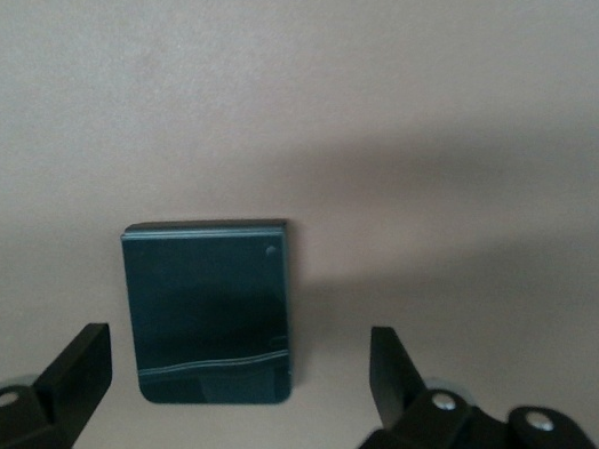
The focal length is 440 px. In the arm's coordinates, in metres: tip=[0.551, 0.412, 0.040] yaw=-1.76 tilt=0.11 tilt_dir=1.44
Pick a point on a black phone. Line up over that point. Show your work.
Black phone: at (207, 306)
Where the gripper would land: (255, 304)
Error right in the picture ≈ -0.022 m
Error up in the picture ≈ -0.002 m
Picture right, in the arm's axes = (cos(yaw), sin(yaw)) = (cos(-1.76), sin(-1.76)) = (-0.188, -0.982)
Picture up, in the arm's axes = (-sin(yaw), cos(yaw)) = (0.982, -0.188)
Move = error right × picture right + error up × picture up = -0.022 × (-0.188, -0.982) + (-0.002) × (0.982, -0.188) = (0.002, 0.022) m
Target = tip + move = (0.551, 0.412) + (0.002, 0.022) = (0.553, 0.434) m
Distance to move = √(0.002² + 0.022²) = 0.022 m
Lined up before moving (within 0.02 m)? 0.022 ≥ 0.02, so no
